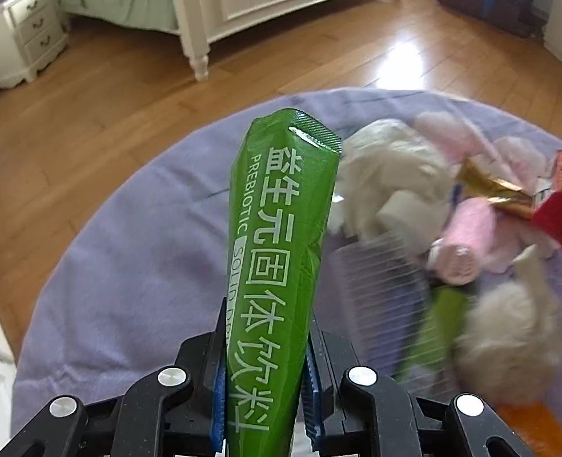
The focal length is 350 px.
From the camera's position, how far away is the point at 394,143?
0.201 metres

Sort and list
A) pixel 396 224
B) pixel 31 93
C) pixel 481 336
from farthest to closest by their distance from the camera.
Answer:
1. pixel 31 93
2. pixel 396 224
3. pixel 481 336

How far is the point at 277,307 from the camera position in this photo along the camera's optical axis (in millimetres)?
87

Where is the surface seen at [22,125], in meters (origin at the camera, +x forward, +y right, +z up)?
(1.348, -1.268, 0.510)

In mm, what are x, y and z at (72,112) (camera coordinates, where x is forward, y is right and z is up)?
(1351, -948, 533)

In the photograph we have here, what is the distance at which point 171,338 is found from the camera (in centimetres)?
18.0

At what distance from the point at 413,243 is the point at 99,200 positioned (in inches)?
40.95

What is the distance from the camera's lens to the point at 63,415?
5.8 cm

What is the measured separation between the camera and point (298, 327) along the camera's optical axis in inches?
3.44

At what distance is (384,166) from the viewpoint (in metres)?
0.196

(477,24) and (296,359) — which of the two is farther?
(477,24)

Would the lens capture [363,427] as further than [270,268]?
No

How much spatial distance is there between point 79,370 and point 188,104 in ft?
4.200

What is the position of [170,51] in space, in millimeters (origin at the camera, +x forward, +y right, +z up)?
(1628, -570, 933)

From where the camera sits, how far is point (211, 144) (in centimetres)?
26.9

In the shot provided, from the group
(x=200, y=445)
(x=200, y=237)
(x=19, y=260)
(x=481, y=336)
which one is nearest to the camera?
(x=200, y=445)

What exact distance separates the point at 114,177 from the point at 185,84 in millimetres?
577

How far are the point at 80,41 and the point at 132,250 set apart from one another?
2550 mm

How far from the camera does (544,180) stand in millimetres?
240

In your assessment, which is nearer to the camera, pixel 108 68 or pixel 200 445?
pixel 200 445

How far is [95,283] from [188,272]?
2.42 inches

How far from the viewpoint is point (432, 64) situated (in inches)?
57.57

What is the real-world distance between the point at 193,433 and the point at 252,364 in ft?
0.077
